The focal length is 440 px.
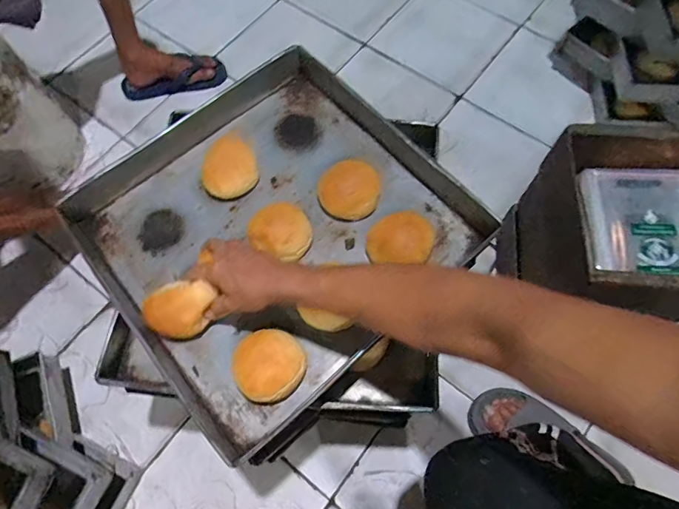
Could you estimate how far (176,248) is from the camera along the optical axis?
662 millimetres

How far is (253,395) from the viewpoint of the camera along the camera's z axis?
545mm

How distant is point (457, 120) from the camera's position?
1.136 meters

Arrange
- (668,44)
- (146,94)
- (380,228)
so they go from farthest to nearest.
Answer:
(146,94) → (668,44) → (380,228)

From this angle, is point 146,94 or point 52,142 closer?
point 52,142

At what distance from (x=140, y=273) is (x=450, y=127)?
2.765 feet

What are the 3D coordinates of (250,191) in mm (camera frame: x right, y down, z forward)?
(-138, -98, 691)

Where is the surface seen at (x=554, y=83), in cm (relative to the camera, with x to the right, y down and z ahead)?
(55.5, -44.1, 114.3)

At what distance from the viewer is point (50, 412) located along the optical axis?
0.773 m

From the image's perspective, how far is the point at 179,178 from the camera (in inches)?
27.64

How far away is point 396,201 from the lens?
2.256ft

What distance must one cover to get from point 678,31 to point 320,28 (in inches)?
31.69

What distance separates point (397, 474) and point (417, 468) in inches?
1.50

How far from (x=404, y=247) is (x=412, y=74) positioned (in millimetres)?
724

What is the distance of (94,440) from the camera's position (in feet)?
2.734

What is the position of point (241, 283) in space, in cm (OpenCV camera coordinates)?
(-11.5, 3.4, 52.0)

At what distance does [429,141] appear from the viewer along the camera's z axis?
0.725 m

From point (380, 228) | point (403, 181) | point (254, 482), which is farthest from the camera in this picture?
point (254, 482)

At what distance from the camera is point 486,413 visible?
80.0cm

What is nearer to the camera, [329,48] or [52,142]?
[52,142]

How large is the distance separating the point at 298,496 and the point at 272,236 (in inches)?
19.15

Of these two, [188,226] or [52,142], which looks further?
[52,142]

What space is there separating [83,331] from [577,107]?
4.143 ft
